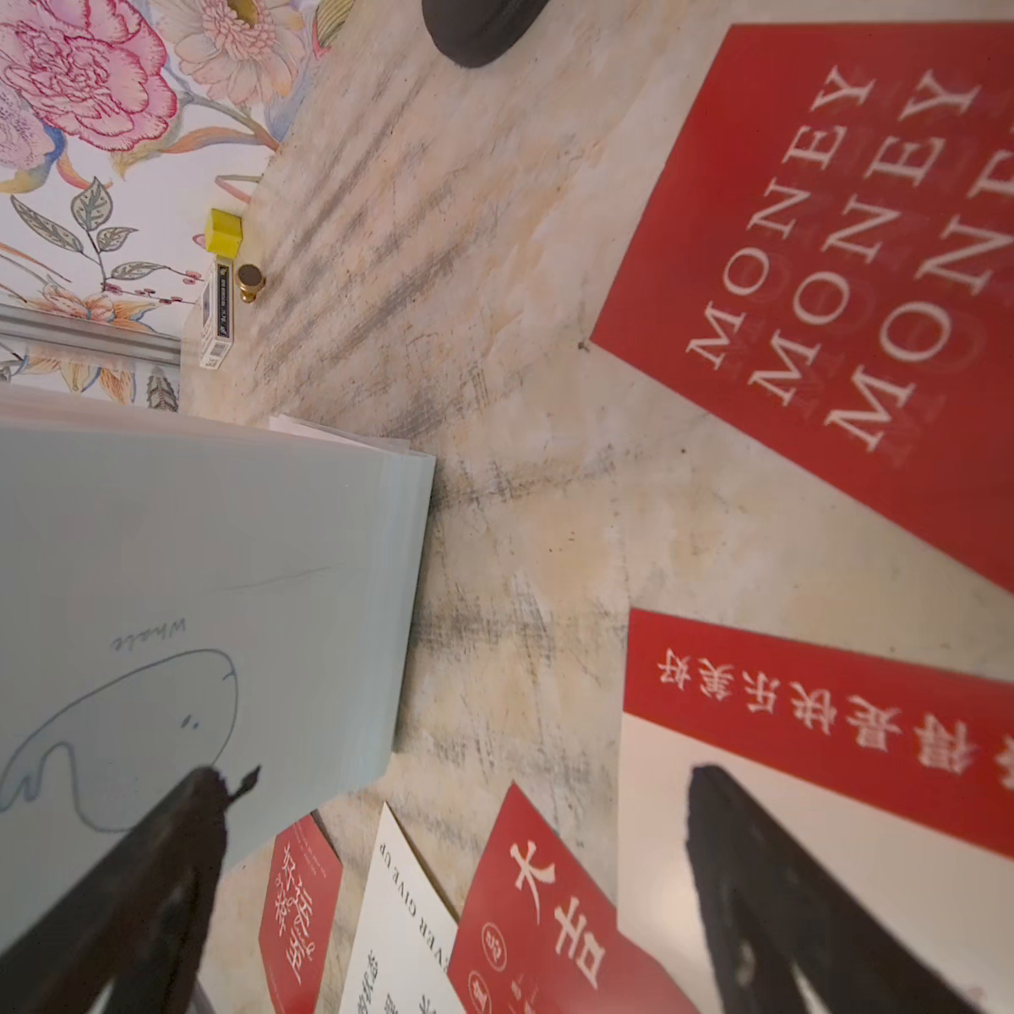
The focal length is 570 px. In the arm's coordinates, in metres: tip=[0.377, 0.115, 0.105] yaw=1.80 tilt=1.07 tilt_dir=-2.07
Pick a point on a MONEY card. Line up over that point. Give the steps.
MONEY card: pixel (935, 289)
Where the gripper would land: (743, 729)
Gap right in the picture ~ 0.051 m
Gap up in the picture ~ 0.095 m
Picture right, in the arm's axes = (cos(yaw), sin(yaw)) = (cos(1.80), sin(1.80)) = (-0.227, 0.974)
Picture up, in the arm's axes = (-sin(yaw), cos(yaw)) = (-0.974, -0.227)
Move = gap right * picture right + gap up * picture up = 0.051 * (-0.227, 0.974) + 0.095 * (-0.974, -0.227) = (-0.104, 0.028) m
Goal = tip + move = (0.377, 0.115) + (-0.104, 0.028) = (0.273, 0.143) m
Distance to move = sqrt((-0.104)**2 + 0.028**2) = 0.108 m
Lined up before the move (within 0.02 m)? 0.108 >= 0.02, so no
